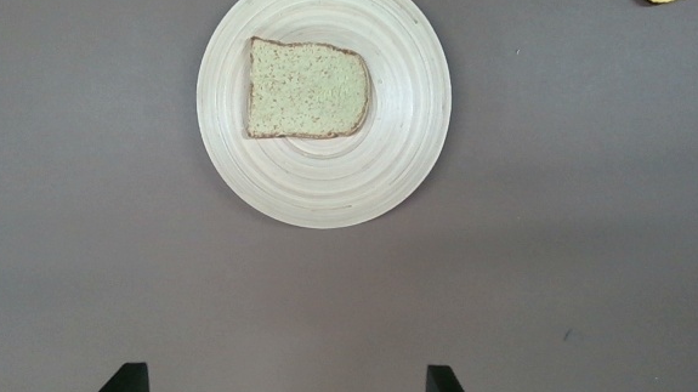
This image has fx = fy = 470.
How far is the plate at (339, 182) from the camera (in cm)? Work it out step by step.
Actual span ≈ 29.9 cm
Edge pixels: (197, 97), (450, 97)
Span in pixels = 450 − 197 = 253 px
Distance = focal length × actual span ÷ span in pixels = 470 × 29.9 ÷ 253 = 55.5 cm
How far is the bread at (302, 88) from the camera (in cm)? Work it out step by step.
Actual span ≈ 14.2 cm
Edge pixels: (250, 87), (369, 91)
Span in pixels = √((369 − 250)² + (91 − 87)²) = 119 px
Distance = focal length × actual span ÷ span in pixels = 470 × 14.2 ÷ 119 = 56.1 cm
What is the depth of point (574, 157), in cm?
59.0
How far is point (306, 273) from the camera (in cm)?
63.8
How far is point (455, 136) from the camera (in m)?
0.596
